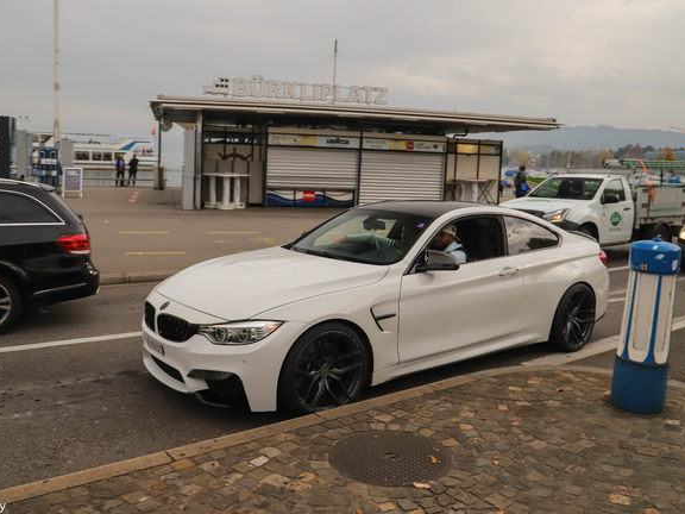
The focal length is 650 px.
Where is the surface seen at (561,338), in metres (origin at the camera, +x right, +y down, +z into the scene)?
(2.17, 0.81, 6.42)

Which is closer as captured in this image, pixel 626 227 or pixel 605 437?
pixel 605 437

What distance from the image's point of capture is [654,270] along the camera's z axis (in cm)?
449

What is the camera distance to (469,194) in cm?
2889

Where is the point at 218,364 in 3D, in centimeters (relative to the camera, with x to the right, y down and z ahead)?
(-81, 70, 427)

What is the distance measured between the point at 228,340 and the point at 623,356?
282 cm

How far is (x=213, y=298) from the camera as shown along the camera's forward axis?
4584 millimetres

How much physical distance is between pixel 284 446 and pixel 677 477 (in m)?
2.20

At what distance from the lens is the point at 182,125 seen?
1399 inches

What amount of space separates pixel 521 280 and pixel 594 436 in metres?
2.04

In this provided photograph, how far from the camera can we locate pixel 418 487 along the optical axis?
3423mm

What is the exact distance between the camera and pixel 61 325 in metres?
7.34

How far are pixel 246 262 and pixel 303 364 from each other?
1.29 meters

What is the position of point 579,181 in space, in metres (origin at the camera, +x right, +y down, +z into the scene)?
(5.17, -1.65, 14.12)

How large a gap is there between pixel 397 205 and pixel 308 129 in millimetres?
19697

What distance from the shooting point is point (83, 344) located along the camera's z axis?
21.5ft

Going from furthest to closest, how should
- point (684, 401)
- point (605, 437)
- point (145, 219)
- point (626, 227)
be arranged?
point (145, 219) > point (626, 227) > point (684, 401) > point (605, 437)

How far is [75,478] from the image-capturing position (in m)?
3.34

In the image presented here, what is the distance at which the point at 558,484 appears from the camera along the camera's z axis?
347 centimetres

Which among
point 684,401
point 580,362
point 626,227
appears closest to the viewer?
point 684,401

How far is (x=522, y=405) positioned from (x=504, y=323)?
131 centimetres

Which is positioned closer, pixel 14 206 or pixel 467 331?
pixel 467 331

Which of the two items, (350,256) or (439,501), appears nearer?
(439,501)
